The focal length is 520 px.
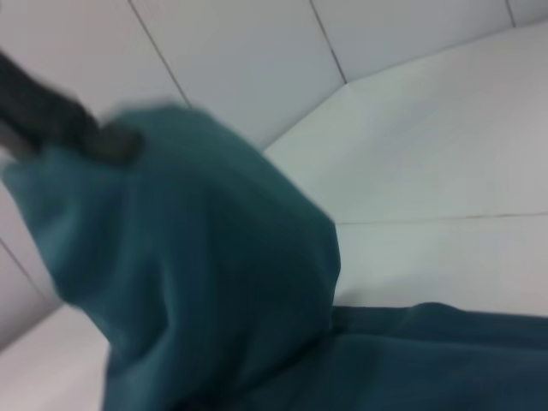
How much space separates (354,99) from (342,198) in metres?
0.468

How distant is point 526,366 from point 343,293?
0.578 ft

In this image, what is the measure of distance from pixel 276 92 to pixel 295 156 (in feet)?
0.862

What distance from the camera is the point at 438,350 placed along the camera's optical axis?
1.080ft

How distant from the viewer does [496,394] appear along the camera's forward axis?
0.281m

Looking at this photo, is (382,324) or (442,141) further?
(442,141)

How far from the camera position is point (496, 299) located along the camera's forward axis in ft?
1.149

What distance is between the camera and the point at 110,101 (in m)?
0.896

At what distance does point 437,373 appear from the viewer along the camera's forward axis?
1.028ft

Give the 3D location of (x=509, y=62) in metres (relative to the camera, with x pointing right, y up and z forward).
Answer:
(0.340, 0.215, 0.773)

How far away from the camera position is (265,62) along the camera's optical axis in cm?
109.5

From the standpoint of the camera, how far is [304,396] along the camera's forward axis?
345 mm

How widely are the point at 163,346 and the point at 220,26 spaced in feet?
2.817

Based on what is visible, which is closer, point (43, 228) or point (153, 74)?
point (43, 228)

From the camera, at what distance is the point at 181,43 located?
0.982 m

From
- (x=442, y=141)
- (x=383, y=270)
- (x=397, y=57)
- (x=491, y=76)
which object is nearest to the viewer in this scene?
(x=383, y=270)

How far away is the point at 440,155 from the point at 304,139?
0.399 m

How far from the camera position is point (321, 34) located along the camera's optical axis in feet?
3.912

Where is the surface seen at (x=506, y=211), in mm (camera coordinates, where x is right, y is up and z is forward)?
(189, -3, 436)

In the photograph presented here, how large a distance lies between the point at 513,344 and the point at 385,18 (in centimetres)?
90.2

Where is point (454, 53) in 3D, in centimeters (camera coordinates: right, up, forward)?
(32.3, 28.4, 96.4)

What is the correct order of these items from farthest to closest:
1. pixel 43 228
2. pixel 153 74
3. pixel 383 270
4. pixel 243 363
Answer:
1. pixel 153 74
2. pixel 383 270
3. pixel 243 363
4. pixel 43 228
